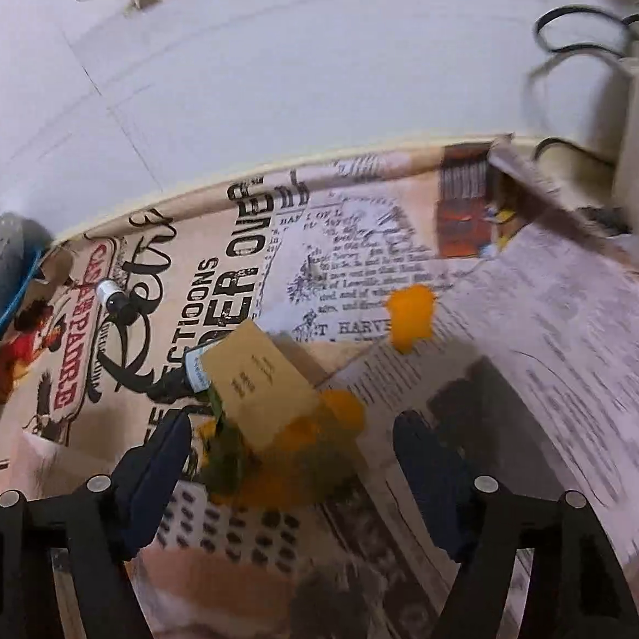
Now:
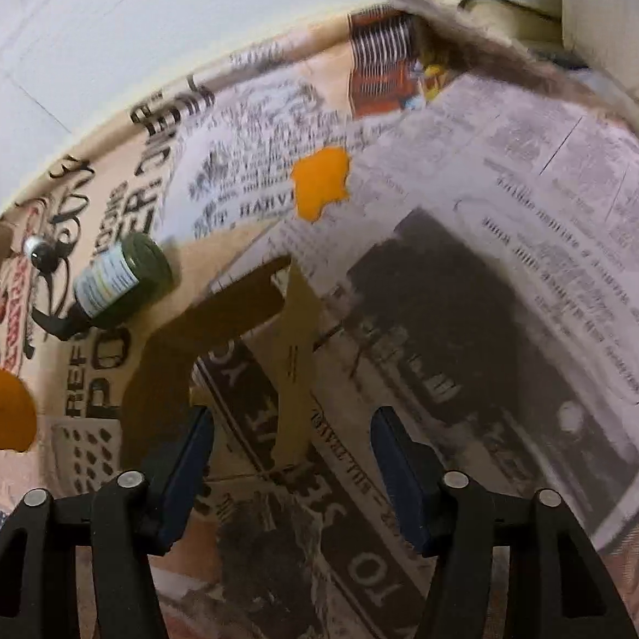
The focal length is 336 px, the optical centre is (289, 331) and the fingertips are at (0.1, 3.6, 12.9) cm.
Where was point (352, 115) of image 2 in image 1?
[437, 253]
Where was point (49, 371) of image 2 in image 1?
[127, 425]
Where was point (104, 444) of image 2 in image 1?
[185, 505]
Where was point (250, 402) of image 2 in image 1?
[341, 493]
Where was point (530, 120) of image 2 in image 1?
[575, 276]
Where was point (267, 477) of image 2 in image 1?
[347, 549]
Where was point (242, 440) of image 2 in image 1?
[331, 521]
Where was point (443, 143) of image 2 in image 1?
[507, 296]
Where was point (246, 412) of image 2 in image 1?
[337, 501]
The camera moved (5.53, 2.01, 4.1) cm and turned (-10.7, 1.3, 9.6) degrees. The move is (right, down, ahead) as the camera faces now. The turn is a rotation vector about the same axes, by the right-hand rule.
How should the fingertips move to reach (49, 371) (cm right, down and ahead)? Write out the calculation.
Same point in image 1: (127, 425)
Lens distortion: too large to triangulate
Depth ≈ 21.9 cm
Right of the camera ≈ -19.3 cm
Down from the camera ≈ 3.2 cm
Offset = (right, down, depth) − fingertips = (-19.3, 3.2, 21.9) − (0.1, 3.6, 12.9) = (-19.4, -0.4, 9.0) cm
Would closing now pinch that exact spot? no
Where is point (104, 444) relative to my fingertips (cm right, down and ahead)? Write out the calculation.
Same point in image 1: (185, 505)
Lens distortion: too large to triangulate
Depth ≈ 17.4 cm
Right of the camera ≈ -11.3 cm
Down from the camera ≈ 6.9 cm
Offset = (right, down, depth) − fingertips = (-11.3, 6.9, 17.4) − (0.1, 3.6, 12.9) = (-11.4, 3.3, 4.5) cm
Would closing now pinch that exact spot? no
